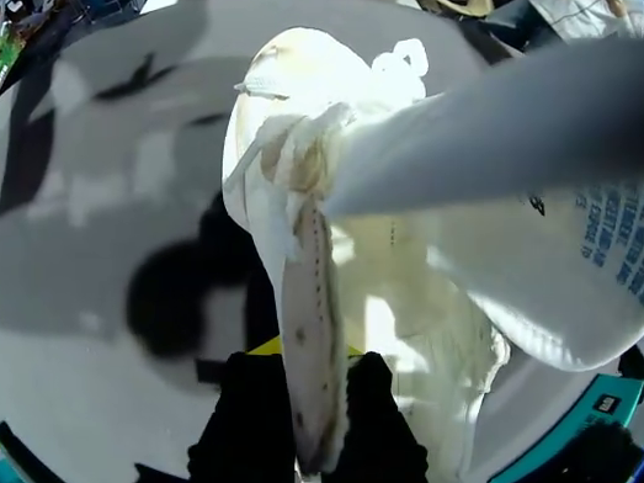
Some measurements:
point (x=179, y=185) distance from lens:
15 cm.
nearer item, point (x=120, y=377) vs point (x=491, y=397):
Point (x=120, y=377).
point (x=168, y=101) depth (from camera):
16 cm.
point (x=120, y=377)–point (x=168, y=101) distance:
21 cm.
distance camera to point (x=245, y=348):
15 cm.
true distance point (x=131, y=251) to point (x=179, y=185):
6 cm.
